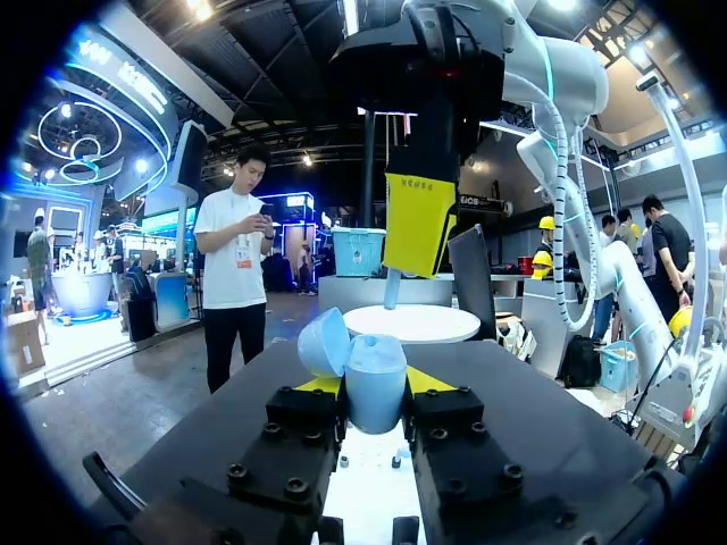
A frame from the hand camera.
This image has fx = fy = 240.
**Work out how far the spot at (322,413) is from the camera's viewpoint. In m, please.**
0.076 m

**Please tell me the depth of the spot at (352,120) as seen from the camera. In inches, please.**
174.4 in

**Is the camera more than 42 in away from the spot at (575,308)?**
yep

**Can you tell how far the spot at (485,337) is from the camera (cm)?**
97.5 cm

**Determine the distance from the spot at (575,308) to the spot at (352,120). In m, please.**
5.211 m

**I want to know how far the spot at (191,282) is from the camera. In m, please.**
3.887 m

